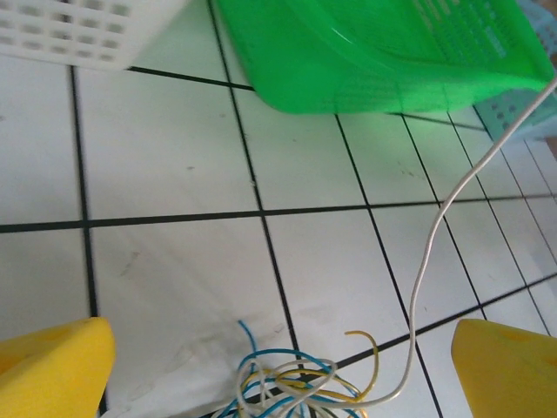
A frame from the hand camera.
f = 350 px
required lateral move for the green basket @ column 316, row 56 - Right.
fingertips → the white basket @ column 93, row 34 - 160 mm.
Cam-frame fingertip up/down to face the green basket @ column 316, row 56 - Up.
